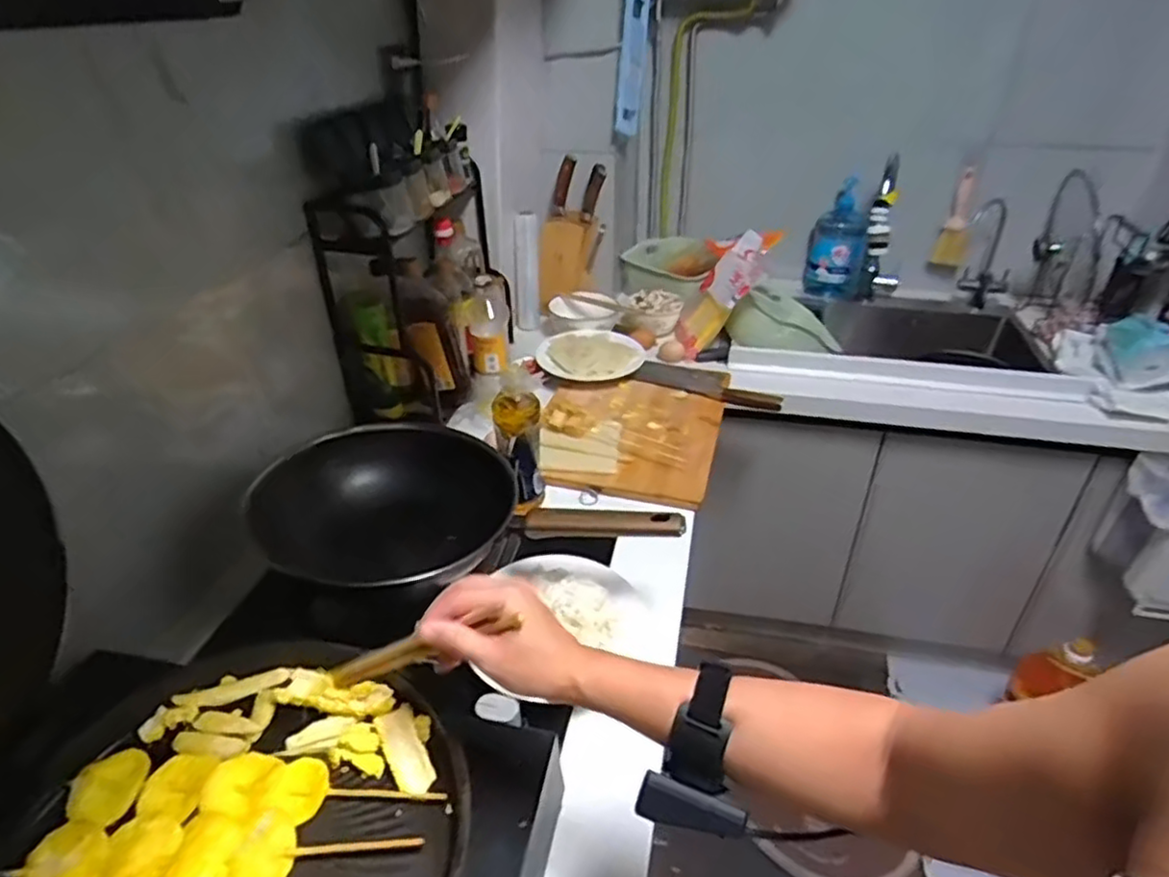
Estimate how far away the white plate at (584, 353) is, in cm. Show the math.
Opposite edges: (535, 356), (646, 356)
Physical span ≈ 21.6 cm
Span in pixels = 646 − 535 = 111 px
Focal length ≈ 690 px
Distance from the camera = focal length × physical span ÷ span in pixels = 690 × 21.6 ÷ 111 = 134.3 cm
